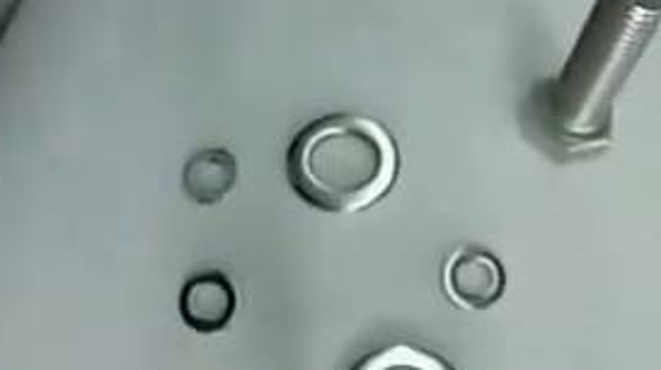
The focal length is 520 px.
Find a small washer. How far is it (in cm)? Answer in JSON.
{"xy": [473, 257], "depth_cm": 14.8}
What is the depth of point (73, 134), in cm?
16.8
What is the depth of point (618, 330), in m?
0.136
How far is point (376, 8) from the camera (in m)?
0.199
